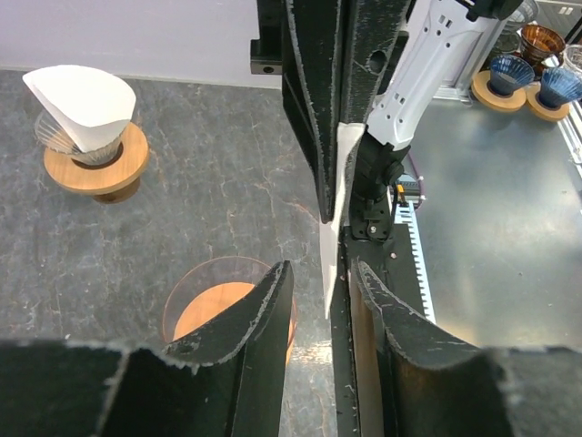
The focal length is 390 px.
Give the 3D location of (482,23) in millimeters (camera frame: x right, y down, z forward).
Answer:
(215, -219, 421)

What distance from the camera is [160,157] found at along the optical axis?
0.699 metres

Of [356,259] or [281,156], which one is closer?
[356,259]

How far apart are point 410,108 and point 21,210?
0.594 metres

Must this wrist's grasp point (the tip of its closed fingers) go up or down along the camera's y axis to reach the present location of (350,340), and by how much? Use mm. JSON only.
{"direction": "down", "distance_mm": 156}

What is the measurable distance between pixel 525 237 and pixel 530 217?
50 millimetres

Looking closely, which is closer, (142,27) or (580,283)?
(580,283)

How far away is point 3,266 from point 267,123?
0.473 metres

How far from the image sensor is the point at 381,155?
22.04 inches

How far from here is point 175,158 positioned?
70.0cm

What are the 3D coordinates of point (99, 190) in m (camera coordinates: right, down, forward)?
(-0.229, -0.033, 0.493)

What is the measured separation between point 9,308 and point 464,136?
81.9cm

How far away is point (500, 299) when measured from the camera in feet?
1.969

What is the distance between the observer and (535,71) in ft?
2.799

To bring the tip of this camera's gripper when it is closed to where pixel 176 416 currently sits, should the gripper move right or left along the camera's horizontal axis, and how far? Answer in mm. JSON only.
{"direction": "left", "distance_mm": 23}

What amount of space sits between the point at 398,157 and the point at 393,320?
0.517m

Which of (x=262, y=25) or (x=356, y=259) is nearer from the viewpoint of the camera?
(x=262, y=25)

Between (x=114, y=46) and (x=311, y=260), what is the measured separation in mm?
581

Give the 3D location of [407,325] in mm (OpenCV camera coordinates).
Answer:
(26, 23, 84)

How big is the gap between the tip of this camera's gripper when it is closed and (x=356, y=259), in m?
0.472

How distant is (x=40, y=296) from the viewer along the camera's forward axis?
56.3 cm

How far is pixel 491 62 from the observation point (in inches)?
32.27

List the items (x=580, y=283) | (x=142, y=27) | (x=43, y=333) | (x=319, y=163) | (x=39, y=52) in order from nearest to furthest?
(x=319, y=163)
(x=43, y=333)
(x=580, y=283)
(x=142, y=27)
(x=39, y=52)

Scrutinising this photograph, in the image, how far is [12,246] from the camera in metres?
0.598

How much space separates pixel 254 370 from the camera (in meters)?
0.069

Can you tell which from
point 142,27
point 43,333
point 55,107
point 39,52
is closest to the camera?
point 55,107

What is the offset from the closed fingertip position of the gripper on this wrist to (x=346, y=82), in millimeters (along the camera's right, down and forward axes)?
(13, -77, 18)
